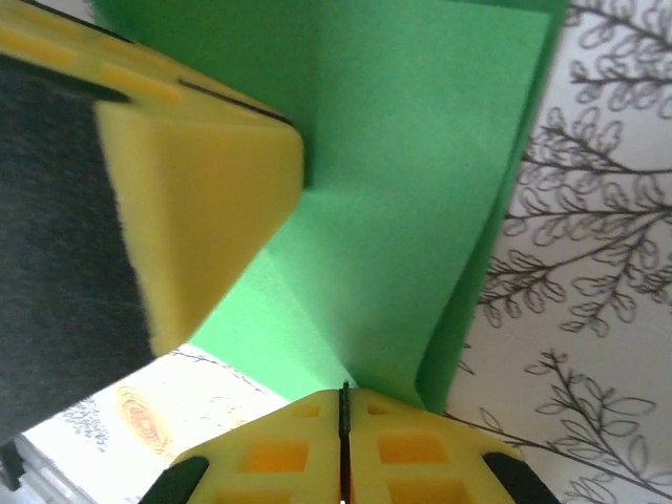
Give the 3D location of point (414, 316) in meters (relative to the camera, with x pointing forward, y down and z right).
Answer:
(0.078, 0.012, 0.014)

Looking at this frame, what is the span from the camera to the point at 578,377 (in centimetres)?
6.9

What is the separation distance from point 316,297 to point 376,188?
29 mm

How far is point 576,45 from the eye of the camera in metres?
0.053

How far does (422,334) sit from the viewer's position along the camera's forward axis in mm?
79

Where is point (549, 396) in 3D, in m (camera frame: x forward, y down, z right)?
(0.073, 0.026, 0.038)

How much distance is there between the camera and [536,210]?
0.205 feet

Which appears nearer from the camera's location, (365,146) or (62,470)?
(365,146)

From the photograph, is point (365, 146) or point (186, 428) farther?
point (186, 428)

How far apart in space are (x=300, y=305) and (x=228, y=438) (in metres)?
0.033

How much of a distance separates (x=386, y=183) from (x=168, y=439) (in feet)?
0.467

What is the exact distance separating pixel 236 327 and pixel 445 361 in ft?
0.180

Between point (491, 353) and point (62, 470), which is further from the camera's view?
point (62, 470)

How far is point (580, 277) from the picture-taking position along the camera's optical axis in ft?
0.206

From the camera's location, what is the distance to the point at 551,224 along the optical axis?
62mm

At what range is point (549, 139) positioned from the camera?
5.8 cm

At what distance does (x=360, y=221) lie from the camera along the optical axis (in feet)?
0.252

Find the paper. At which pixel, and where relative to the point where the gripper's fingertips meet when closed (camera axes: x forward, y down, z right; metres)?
(420,147), offset (-0.027, -0.052, 0.012)
